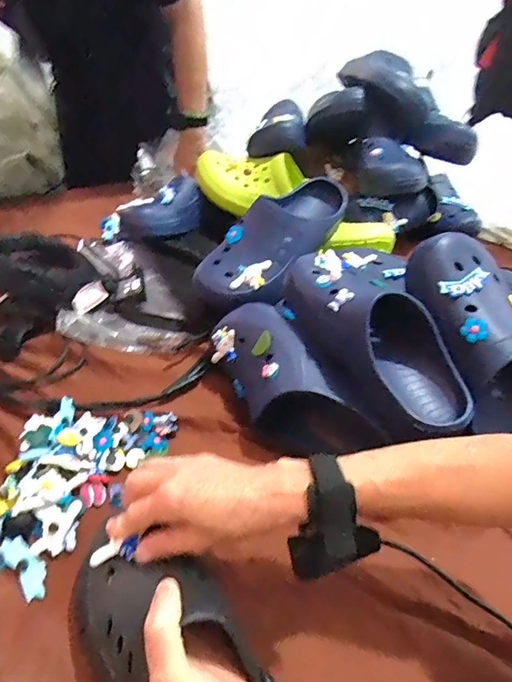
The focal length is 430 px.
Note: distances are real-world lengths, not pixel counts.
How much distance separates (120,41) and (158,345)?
0.700 meters

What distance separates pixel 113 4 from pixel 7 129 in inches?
13.66

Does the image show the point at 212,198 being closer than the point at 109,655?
No

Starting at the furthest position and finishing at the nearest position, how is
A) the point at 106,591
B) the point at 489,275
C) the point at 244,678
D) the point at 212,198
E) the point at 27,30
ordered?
1. the point at 27,30
2. the point at 212,198
3. the point at 489,275
4. the point at 106,591
5. the point at 244,678

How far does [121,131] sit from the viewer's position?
1.058 m

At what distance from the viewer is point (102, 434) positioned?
0.493 meters

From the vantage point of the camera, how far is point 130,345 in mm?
612

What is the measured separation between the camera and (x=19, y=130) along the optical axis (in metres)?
0.952

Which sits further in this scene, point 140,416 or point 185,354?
point 185,354

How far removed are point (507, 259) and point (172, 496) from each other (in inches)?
34.10

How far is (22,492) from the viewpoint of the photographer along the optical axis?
424mm

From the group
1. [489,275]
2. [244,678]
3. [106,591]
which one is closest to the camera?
[244,678]

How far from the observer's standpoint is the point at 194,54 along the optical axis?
0.858m

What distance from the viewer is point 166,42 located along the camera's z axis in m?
0.861

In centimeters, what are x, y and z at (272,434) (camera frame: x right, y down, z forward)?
(2.0, 11.4, 53.5)

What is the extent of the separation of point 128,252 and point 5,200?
1.291 ft

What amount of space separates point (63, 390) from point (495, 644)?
52.9 centimetres

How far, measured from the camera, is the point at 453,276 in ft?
1.564

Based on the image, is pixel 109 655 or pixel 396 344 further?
pixel 396 344

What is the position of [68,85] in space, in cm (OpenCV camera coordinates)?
(-43.6, -59.3, 99.1)

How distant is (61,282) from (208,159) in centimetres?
36.7

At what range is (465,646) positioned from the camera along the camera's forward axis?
1.259 ft

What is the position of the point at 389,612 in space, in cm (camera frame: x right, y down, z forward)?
(12.0, 24.5, 39.8)
